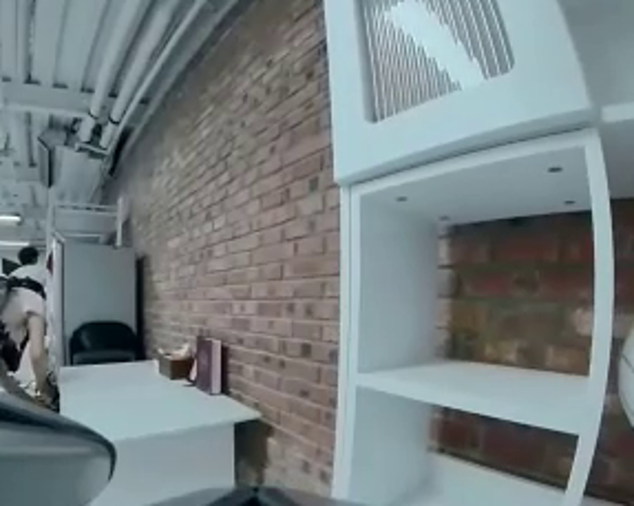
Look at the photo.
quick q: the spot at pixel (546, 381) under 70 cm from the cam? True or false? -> True.
